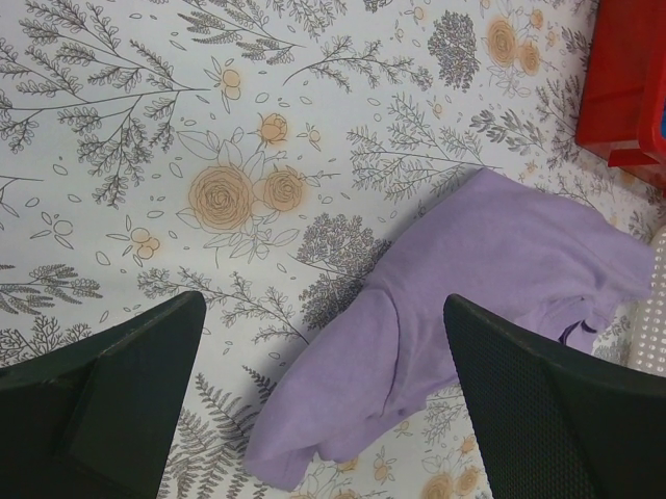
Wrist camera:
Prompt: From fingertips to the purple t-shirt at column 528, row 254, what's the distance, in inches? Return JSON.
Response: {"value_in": 10}

